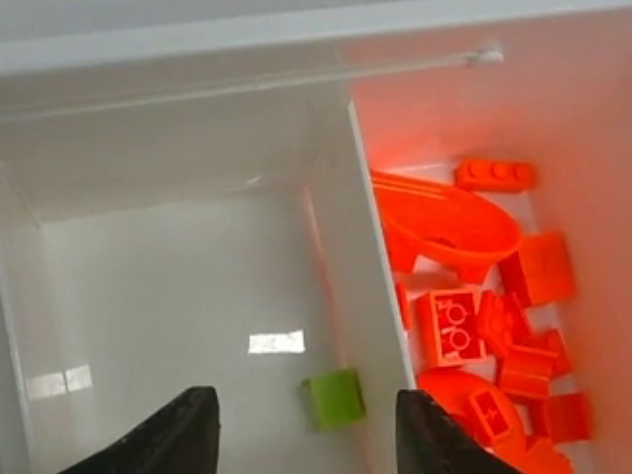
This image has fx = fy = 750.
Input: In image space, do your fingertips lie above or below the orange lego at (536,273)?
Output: In the picture, the fingertips are below the orange lego at (536,273).
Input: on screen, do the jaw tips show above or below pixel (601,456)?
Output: In the image, the jaw tips are above pixel (601,456).
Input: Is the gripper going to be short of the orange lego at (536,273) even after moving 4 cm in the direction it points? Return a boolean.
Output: true
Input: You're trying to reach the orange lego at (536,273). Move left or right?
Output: Right, that's it.
